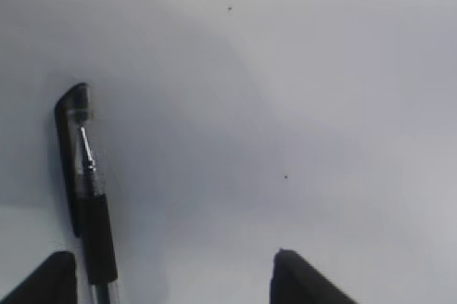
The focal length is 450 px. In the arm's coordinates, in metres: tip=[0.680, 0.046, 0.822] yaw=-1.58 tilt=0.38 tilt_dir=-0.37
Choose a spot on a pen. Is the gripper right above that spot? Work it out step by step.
Pen: pixel (93, 226)
Where the gripper would land: (156, 251)
Offset right in the picture ≈ -0.022 m
Offset up in the picture ≈ 0.010 m
Picture right, in the arm's axes = (cos(yaw), sin(yaw)) = (cos(-1.58), sin(-1.58)) = (-0.009, -1.000)
Picture up, in the arm's axes = (-sin(yaw), cos(yaw)) = (1.000, -0.009)
Move = offset right × picture right + offset up × picture up = -0.022 × (-0.009, -1.000) + 0.010 × (1.000, -0.009) = (0.010, 0.022) m
New position = tip + move = (0.680, 0.046) + (0.010, 0.022) = (0.690, 0.068) m
Distance to move = √(0.010² + 0.022²) = 0.024 m
Lined up (within 0.02 m)? 0.024 ≥ 0.02, so no
